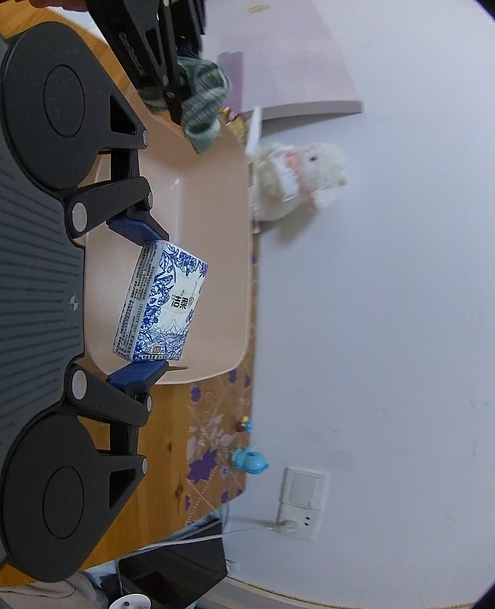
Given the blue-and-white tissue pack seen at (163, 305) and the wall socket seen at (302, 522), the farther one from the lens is the wall socket.
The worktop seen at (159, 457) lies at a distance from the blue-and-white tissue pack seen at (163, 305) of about 31.0cm.
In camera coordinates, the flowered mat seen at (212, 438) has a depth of 44.8cm.
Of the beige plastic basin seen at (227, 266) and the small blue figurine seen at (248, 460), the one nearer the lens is the beige plastic basin.
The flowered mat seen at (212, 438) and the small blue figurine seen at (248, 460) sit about 9.1cm from each other.
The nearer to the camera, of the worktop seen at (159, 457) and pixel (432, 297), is the worktop seen at (159, 457).
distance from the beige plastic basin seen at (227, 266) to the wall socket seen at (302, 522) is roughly 52.6cm
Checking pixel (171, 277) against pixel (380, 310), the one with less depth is pixel (171, 277).
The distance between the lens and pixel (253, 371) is 57.1cm.
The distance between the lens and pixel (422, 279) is 41.7cm.
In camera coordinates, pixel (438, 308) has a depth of 39.3cm.
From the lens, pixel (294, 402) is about 51.5cm away.
